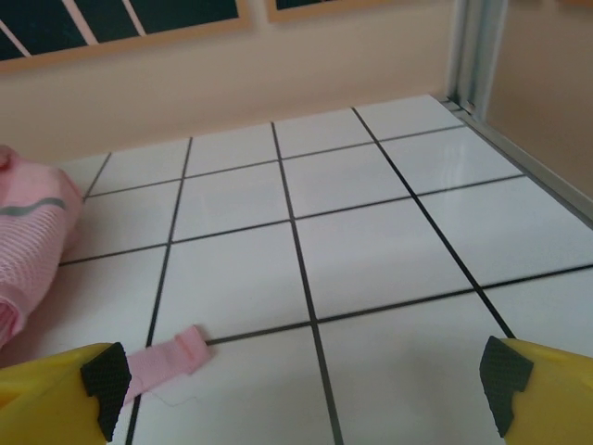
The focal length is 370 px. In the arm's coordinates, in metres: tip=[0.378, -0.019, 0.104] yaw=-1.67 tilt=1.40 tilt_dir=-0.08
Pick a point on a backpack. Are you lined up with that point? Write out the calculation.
Backpack: at (29, 231)
Going straight down, the gripper lands: below the image
Offset right in the image ≈ -0.176 m
Offset up in the image ≈ 0.127 m
Image right, in the arm's axes = (cos(yaw), sin(yaw)) = (cos(-1.67), sin(-1.67)) = (-0.099, -0.995)
Image up, in the arm's axes = (-sin(yaw), cos(yaw)) = (0.995, -0.099)
Move = offset right * image right + offset up * image up = -0.176 * (-0.099, -0.995) + 0.127 * (0.995, -0.099) = (0.144, 0.163) m
Goal = tip + move = (0.378, -0.019) + (0.144, 0.163) = (0.522, 0.144) m
Distance to move = sqrt(0.144^2 + 0.163^2) = 0.217 m
Lined up (within 0.02 m)? 0.217 >= 0.02, so no
